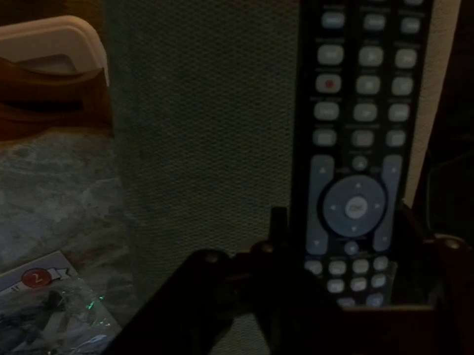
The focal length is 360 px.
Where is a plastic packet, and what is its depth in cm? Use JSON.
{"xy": [47, 321], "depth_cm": 37.0}
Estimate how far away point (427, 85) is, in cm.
25.4
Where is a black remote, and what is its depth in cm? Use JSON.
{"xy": [363, 36], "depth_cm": 12.8}
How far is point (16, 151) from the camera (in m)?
0.318
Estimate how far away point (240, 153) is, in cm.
22.5
